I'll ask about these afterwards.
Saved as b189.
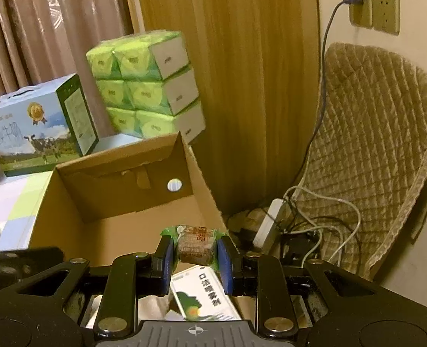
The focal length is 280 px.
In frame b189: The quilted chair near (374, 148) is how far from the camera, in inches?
roughly 23.1 inches

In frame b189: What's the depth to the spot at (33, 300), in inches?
roughly 2.2 inches

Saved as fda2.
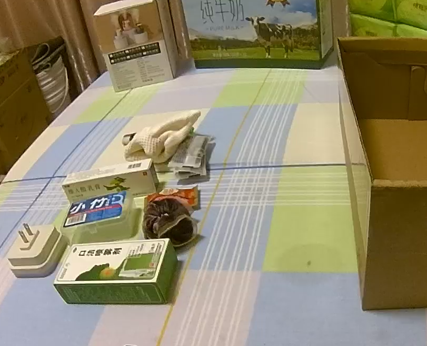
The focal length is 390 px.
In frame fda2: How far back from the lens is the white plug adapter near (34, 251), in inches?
roughly 16.5 inches

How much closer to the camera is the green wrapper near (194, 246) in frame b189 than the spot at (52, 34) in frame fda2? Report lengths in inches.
66.7 inches

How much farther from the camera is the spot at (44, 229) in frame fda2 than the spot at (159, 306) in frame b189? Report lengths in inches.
6.3 inches

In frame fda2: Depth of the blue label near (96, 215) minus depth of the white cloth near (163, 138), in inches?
roughly -3.6 inches

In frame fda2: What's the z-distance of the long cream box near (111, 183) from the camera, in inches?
roughly 19.9 inches

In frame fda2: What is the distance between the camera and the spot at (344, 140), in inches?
roughly 19.5 inches

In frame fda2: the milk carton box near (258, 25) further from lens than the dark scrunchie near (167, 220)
yes

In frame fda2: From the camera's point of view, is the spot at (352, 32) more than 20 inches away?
yes

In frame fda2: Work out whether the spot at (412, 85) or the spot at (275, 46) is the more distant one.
the spot at (275, 46)

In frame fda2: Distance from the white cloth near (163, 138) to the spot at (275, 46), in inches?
roughly 13.7 inches

